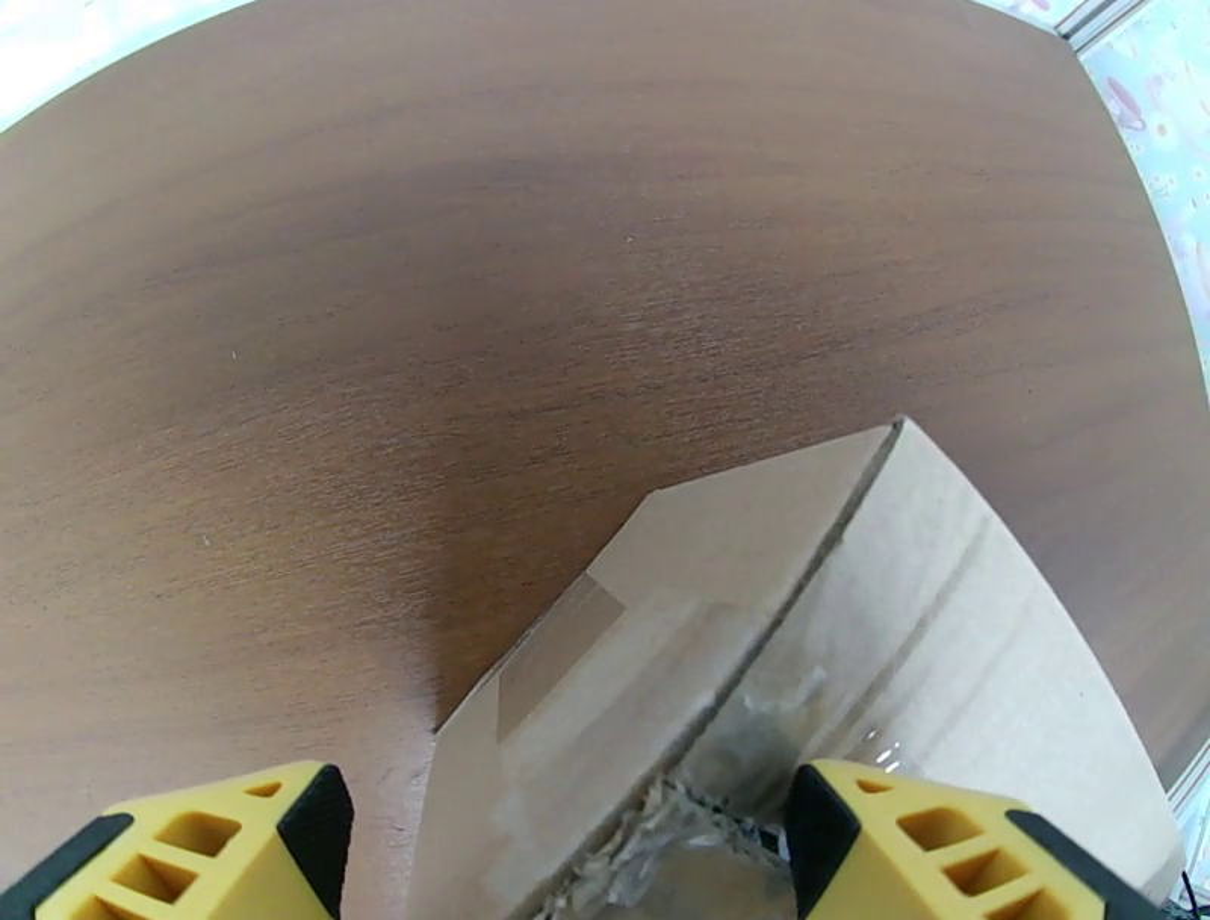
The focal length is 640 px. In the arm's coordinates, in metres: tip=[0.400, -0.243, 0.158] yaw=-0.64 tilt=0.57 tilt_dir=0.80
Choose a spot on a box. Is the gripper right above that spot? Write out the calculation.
Box: at (829, 598)
Going straight down, the gripper lands at: (590, 789)
Offset right in the image ~ 0.034 m
Offset up in the image ~ 0.030 m
Image right, in the arm's axes = (cos(yaw), sin(yaw)) = (cos(-0.64), sin(-0.64)) = (0.802, -0.597)
Image up, in the arm's axes = (-sin(yaw), cos(yaw)) = (0.597, 0.802)
Move = offset right * image right + offset up * image up = 0.034 * (0.802, -0.597) + 0.030 * (0.597, 0.802) = (0.045, 0.004) m
New position = tip + move = (0.400, -0.243) + (0.045, 0.004) = (0.445, -0.239) m
Length of the move = sqrt(0.045**2 + 0.004**2) = 0.045 m
Lined up (within 0.02 m)? 0.045 >= 0.02, so no
